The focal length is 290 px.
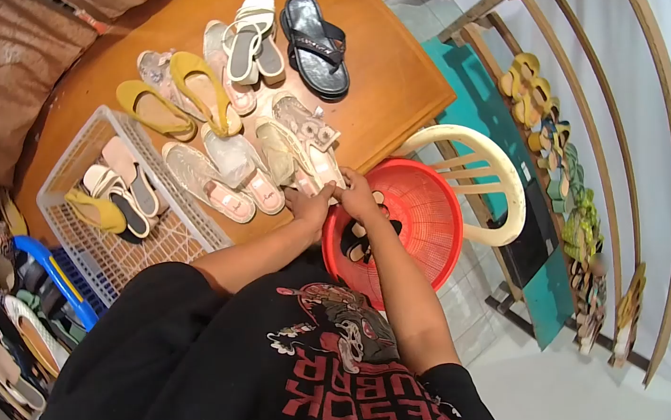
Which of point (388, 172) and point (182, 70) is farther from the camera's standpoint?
point (388, 172)

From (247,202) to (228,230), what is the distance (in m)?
0.094

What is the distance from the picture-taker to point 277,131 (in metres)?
0.580

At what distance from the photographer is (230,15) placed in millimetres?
599

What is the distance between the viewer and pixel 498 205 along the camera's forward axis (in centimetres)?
91.1

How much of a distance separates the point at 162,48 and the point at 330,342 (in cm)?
77.1

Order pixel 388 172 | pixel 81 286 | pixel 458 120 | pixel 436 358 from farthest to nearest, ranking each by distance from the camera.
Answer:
pixel 388 172 → pixel 458 120 → pixel 81 286 → pixel 436 358

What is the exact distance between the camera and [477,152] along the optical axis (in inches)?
25.99

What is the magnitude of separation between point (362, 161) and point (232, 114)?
0.319 metres

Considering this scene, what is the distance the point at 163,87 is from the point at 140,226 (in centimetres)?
32.7

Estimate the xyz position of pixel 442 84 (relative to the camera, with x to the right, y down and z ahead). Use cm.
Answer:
(29.0, -33.0, 69.1)

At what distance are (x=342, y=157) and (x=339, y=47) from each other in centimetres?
25.8

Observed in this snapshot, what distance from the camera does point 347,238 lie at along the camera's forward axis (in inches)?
39.31

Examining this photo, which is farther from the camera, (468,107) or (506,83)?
(468,107)

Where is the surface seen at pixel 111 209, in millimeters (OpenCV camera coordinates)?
(-511, 2, 524)

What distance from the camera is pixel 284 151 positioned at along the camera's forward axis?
22.38 inches

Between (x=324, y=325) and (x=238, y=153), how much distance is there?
1.384 feet

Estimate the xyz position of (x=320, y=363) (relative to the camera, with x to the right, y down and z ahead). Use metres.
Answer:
(-0.012, 0.139, 0.239)

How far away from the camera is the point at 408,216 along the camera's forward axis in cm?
106.6

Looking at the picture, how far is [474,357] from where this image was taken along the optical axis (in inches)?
66.62

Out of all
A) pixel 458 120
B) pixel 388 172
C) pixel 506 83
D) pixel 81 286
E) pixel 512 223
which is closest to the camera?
pixel 81 286

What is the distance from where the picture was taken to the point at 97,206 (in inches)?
20.32

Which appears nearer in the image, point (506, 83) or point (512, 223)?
point (506, 83)
